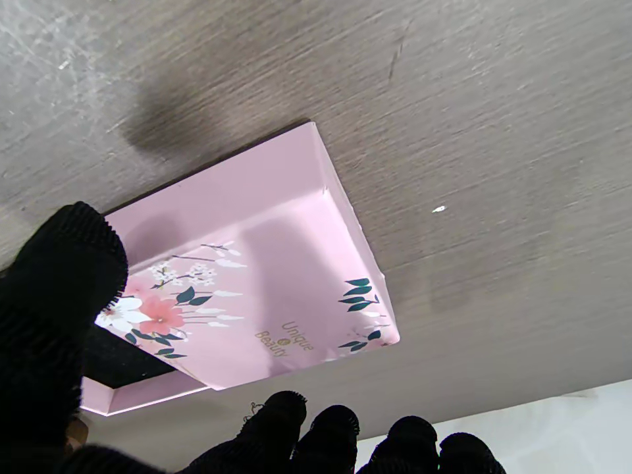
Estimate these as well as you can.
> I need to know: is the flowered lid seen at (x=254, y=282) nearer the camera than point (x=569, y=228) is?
Yes
